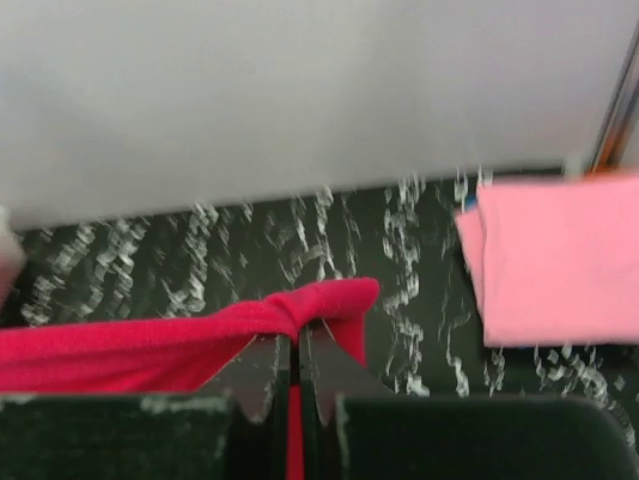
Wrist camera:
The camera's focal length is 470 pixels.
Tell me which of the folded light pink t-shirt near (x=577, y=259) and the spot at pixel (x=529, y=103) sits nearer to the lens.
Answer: the folded light pink t-shirt near (x=577, y=259)
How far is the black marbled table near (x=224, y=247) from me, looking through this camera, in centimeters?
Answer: 76.9 centimeters
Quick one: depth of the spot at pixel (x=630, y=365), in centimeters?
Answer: 54.0 centimeters
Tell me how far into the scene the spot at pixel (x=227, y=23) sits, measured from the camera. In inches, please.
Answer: 22.4 inches
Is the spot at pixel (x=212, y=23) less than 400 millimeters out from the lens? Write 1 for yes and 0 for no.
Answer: 0
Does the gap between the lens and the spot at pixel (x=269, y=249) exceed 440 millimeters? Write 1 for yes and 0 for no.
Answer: 1
